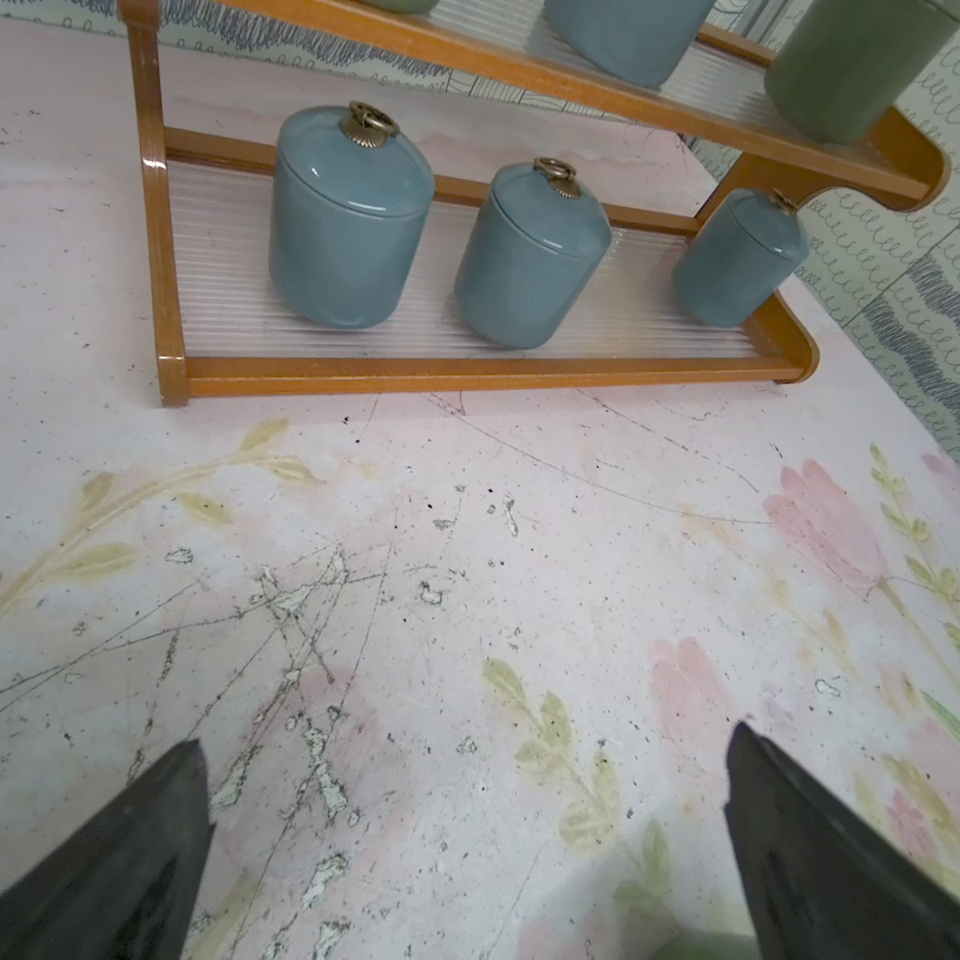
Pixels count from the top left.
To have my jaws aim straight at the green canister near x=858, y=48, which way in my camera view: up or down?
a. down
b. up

b.

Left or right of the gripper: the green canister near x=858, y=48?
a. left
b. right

b.

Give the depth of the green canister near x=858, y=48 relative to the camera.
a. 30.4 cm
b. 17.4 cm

a.

